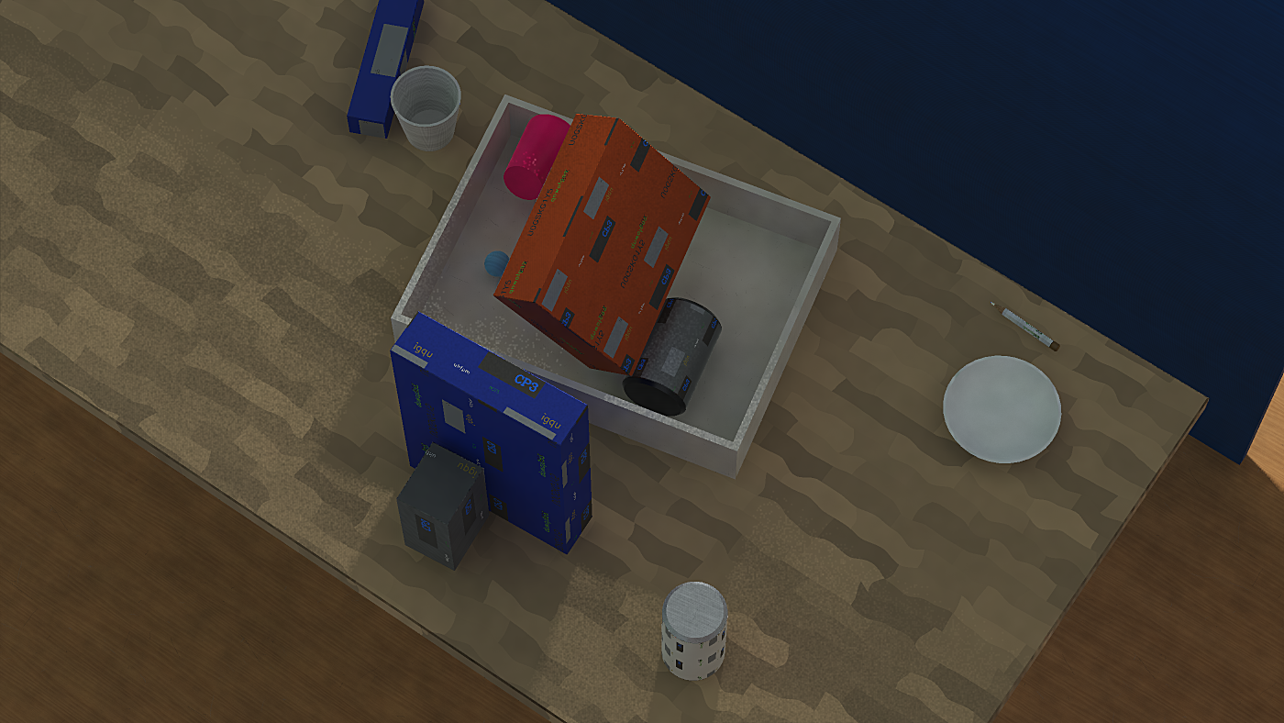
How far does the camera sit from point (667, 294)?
3225 millimetres

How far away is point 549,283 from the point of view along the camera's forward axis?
121.87 inches

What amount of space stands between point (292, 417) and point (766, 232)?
56.2 centimetres

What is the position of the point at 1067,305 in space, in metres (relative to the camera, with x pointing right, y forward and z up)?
(0.573, 4.062, 0.076)

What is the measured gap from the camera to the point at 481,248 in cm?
333.8

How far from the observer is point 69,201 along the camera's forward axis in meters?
3.367

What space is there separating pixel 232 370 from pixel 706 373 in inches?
20.32

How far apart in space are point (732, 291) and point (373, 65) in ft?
1.588

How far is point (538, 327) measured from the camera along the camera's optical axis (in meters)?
3.170

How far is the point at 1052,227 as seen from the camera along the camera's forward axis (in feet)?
12.853

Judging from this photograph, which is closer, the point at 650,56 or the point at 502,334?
the point at 502,334

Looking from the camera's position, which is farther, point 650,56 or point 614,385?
point 650,56

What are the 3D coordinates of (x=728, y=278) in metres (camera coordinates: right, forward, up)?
(0.096, 3.322, 0.092)

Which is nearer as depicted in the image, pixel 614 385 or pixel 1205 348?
pixel 614 385

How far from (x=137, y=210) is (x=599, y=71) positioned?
1.790 ft

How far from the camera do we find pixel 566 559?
10.445ft

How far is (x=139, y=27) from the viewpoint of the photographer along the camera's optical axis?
136.35 inches
